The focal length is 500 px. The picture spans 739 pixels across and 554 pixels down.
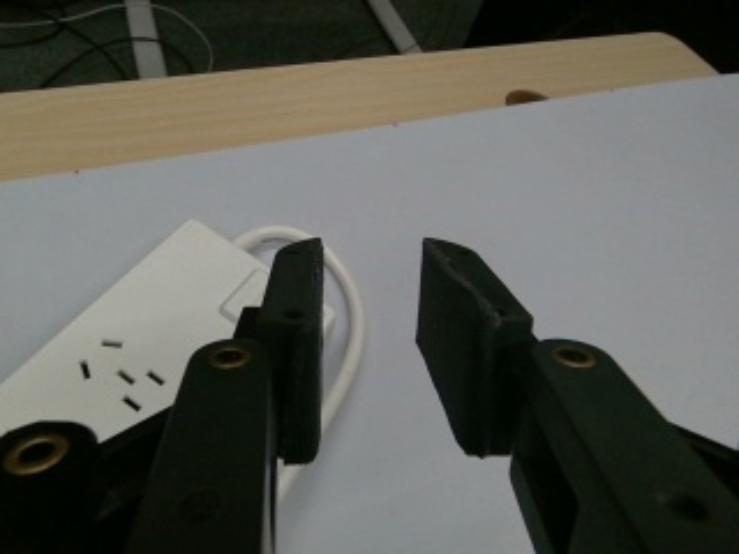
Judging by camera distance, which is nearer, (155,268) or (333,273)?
(155,268)

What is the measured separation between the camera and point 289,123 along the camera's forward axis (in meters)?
0.336

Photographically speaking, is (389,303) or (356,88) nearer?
(389,303)

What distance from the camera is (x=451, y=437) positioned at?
23.1 cm

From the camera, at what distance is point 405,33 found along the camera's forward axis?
156.8 centimetres

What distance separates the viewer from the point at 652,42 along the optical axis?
51.1 centimetres

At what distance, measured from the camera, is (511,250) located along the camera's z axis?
0.304 m

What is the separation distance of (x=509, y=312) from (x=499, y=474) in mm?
171

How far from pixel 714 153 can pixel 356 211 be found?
1.004ft

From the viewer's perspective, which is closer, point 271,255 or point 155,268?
point 155,268

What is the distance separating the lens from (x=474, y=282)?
0.292 ft

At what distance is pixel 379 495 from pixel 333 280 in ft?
0.350

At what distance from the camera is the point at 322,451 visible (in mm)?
214

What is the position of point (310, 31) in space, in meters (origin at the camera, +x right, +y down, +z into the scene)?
(-0.181, -0.751, 1.518)

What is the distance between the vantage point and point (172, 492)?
0.050m

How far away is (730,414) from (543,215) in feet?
0.480

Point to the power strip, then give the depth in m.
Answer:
(95, 375), 0.186 m

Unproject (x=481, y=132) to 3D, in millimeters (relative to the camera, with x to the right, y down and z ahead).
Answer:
(79, -102, 360)
